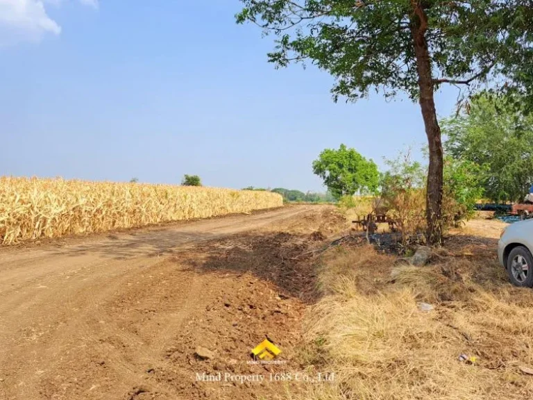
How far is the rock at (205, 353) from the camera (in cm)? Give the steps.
Endpoints: (194, 350), (214, 356)
Actual size ≈ 23.5 cm
Size in pixels = √((214 − 194)² + (356 − 350)²) = 21 px
Focal length ≈ 390 px
Distance = focal length × actual size / size in pixels = 390 × 23.5 / 21 = 436.4 cm
